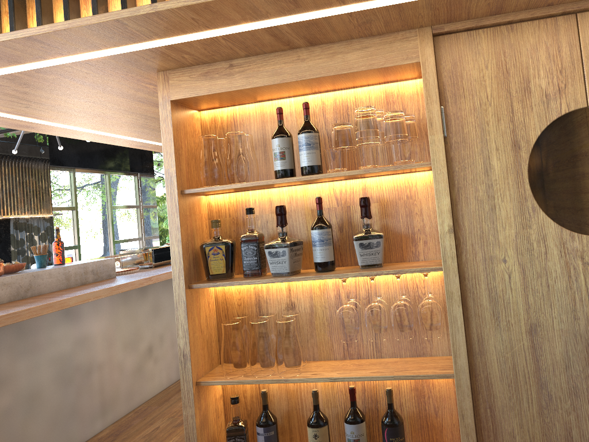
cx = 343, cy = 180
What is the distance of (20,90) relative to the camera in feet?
7.00

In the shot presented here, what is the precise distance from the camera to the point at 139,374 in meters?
4.11

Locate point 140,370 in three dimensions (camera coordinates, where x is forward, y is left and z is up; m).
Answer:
(4.13, 1.64, -1.54)

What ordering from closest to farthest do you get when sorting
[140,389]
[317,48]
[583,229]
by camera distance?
[583,229], [317,48], [140,389]

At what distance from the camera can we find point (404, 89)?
210 centimetres

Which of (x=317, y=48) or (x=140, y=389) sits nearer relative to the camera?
(x=317, y=48)

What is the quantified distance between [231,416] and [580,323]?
139 centimetres

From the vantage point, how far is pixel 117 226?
1042 centimetres

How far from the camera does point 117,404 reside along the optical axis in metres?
3.82

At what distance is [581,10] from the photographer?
69.3 inches

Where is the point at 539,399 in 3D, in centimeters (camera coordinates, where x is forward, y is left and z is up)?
(175, -67, -75)

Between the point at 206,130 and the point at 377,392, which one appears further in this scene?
the point at 206,130

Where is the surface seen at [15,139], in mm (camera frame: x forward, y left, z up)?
(7654, 4916, 608)

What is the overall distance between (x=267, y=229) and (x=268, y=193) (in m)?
0.15

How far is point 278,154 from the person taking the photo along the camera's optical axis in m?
2.03

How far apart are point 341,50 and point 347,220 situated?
0.69m

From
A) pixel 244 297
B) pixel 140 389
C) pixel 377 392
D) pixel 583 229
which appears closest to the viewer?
pixel 583 229

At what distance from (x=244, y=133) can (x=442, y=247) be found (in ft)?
2.96

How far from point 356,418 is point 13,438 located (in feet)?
7.35

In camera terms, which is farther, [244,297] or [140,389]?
[140,389]

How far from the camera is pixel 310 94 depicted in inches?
86.1

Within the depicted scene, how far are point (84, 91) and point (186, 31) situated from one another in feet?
2.83

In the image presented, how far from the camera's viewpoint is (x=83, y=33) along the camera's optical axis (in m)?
1.60
